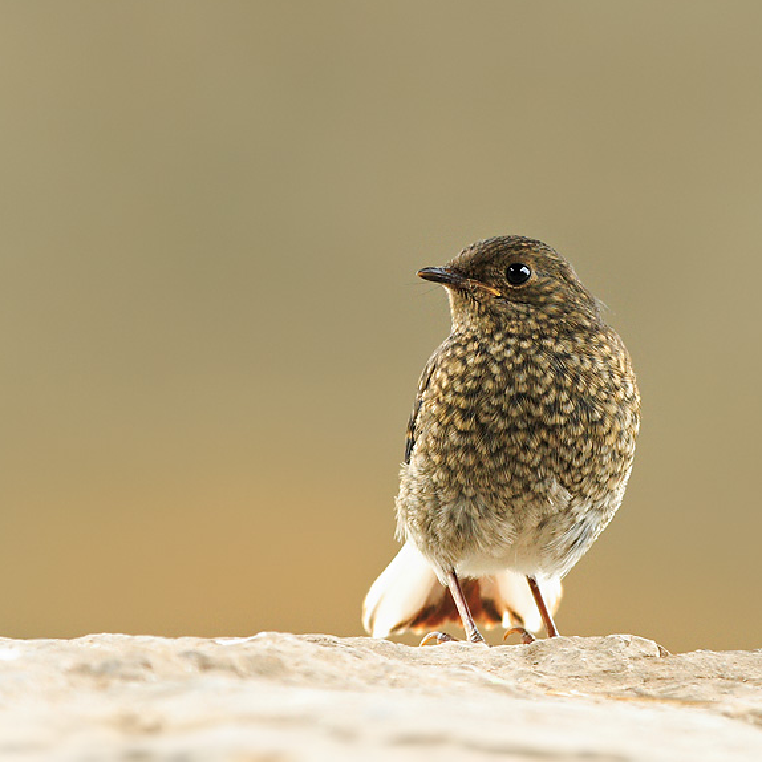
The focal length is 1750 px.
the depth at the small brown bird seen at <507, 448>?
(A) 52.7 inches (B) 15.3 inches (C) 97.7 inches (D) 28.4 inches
B
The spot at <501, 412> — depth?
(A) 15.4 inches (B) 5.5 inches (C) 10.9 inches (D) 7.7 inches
A
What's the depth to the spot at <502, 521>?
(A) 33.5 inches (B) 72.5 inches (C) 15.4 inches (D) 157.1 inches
C
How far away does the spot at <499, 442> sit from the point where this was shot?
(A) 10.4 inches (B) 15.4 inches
B
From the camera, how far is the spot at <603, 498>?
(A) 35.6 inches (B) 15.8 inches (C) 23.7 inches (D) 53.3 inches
B
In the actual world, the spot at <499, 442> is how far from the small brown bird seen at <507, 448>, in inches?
0.1 inches
